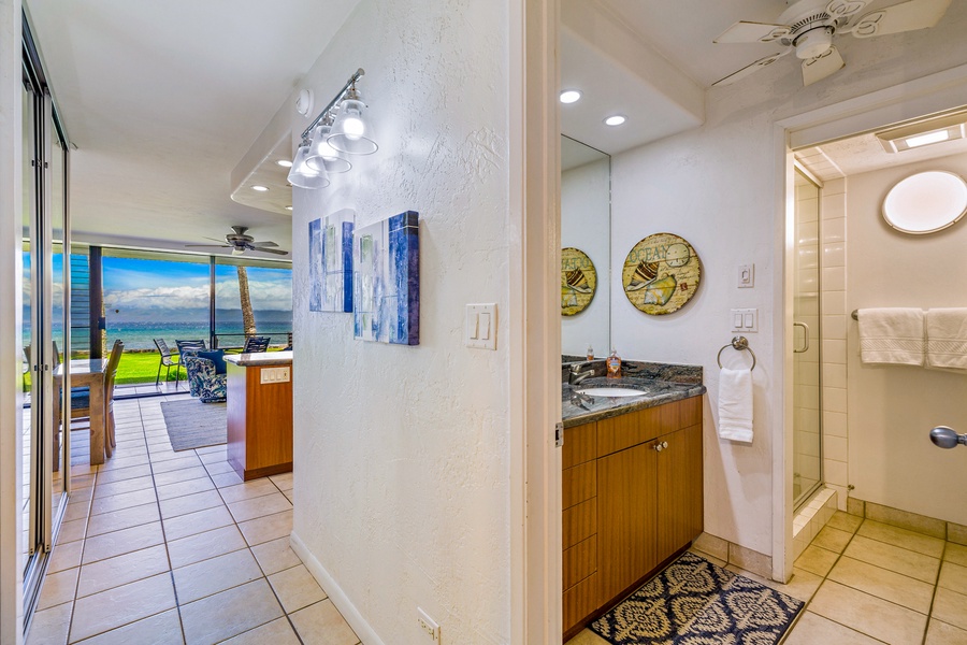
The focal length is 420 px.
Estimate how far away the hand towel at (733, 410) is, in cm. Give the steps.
Edges: (735, 369), (735, 441)
Actual span ~ 35.5 cm
Span in the image = 441 - 369 = 72 px
Distance = focal length * actual span / span in the image = 420 * 35.5 / 72 = 207.1 cm
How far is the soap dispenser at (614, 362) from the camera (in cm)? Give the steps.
Edges: (614, 349), (613, 378)
Actual span ~ 17.2 cm
Span in the image = sqrt((614 - 613)**2 + (378 - 349)**2) = 29 px
Distance = focal length * actual span / span in the image = 420 * 17.2 / 29 = 249.1 cm
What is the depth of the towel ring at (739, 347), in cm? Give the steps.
Edges: (716, 357), (756, 357)
Actual span ~ 20.0 cm
Span in the image = 756 - 716 = 40 px
Distance = focal length * actual span / span in the image = 420 * 20.0 / 40 = 210.0 cm
